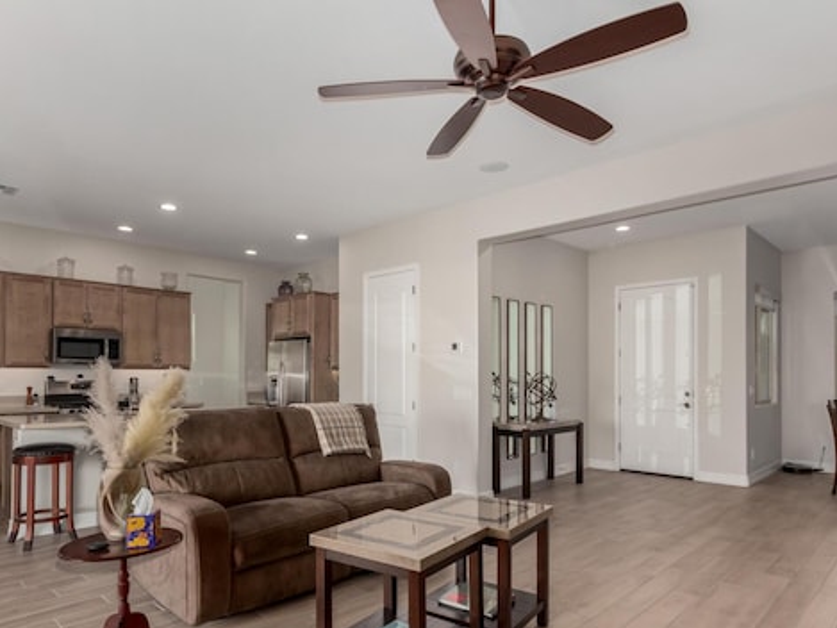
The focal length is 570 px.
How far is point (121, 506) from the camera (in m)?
2.193
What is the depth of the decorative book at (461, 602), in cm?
272.9
